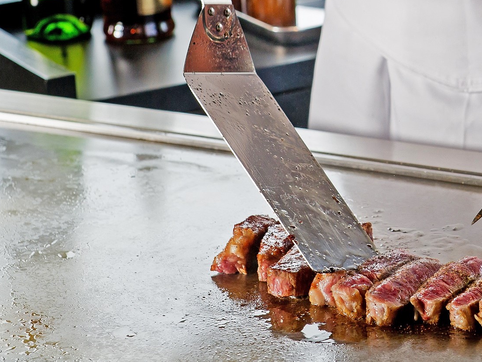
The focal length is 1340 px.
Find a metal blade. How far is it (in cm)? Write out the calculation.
Location: (273, 148)
Edge pixels: (197, 22), (349, 266)
Span in pixels = √((349 − 197)² + (266 − 22)²) = 287 px
Real span ≈ 22.2 cm
Distance = focal length × real span / span in pixels = 1340 × 22.2 / 287 = 103.7 cm
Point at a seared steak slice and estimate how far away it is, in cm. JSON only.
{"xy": [476, 293], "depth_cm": 96.2}
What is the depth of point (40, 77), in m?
1.488
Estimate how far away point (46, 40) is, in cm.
167.9
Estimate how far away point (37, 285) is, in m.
1.002
